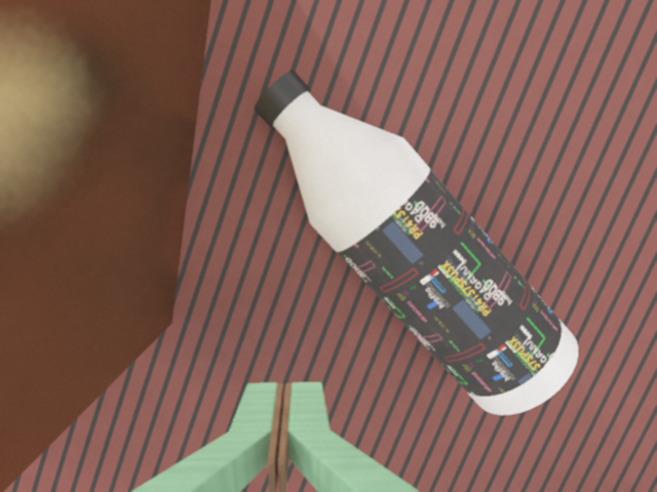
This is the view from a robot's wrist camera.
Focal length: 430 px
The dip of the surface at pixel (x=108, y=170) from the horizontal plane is 90°.
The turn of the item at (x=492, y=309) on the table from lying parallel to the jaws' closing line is 48°.
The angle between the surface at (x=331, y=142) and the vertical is 63°.
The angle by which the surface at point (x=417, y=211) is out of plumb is 72°.
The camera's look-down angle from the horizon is 81°.
